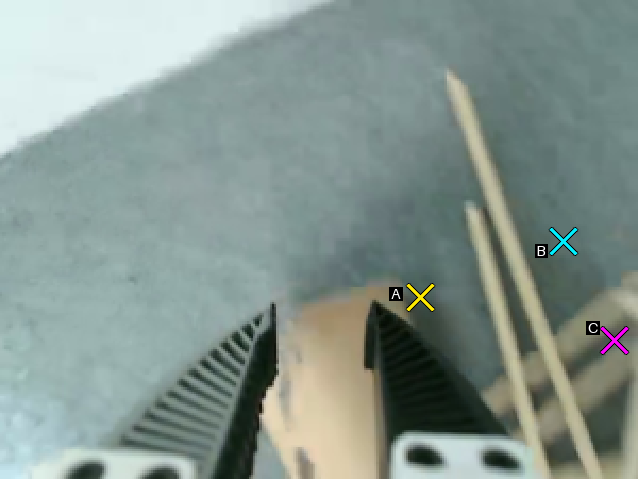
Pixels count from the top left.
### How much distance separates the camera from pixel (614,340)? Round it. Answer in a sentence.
I'd say 16 centimetres.

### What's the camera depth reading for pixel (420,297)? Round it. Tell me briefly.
Maybe 18 centimetres.

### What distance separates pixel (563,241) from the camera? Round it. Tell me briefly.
17 centimetres from the camera.

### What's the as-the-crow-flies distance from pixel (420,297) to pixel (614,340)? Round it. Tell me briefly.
Just about 7 centimetres.

